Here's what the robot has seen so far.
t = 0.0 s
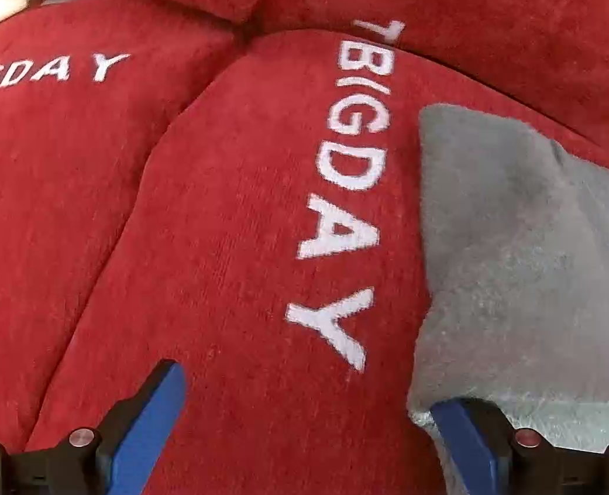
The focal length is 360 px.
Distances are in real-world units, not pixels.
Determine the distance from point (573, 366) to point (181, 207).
0.179 m
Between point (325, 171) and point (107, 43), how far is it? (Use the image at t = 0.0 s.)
0.195 m
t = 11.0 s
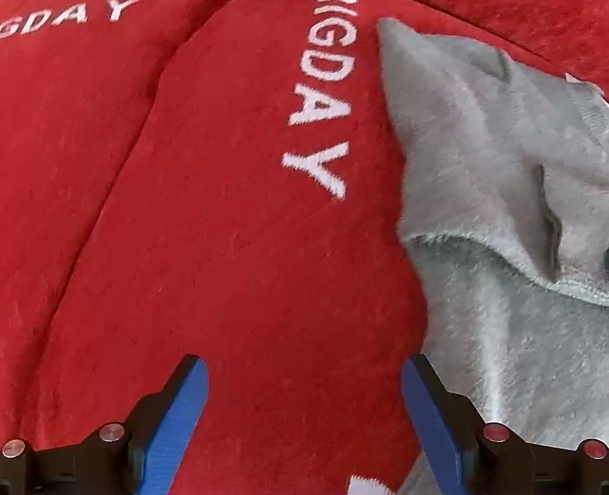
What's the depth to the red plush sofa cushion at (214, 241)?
Somewhere near 0.160 m.
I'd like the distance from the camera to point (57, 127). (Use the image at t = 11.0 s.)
It's roughly 0.186 m from the lens.
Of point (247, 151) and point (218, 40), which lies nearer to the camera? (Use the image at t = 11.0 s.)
Point (247, 151) is nearer.
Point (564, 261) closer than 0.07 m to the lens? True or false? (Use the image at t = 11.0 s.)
false
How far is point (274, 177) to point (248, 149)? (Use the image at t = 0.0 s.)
Roughly 0.024 m.
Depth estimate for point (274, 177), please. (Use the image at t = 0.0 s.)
It's 0.176 m away.
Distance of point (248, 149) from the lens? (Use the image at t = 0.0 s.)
The camera is 0.185 m from point (248, 149).
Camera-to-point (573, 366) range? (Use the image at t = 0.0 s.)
About 0.086 m from the camera.
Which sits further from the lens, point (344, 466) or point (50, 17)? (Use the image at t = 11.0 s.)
point (50, 17)
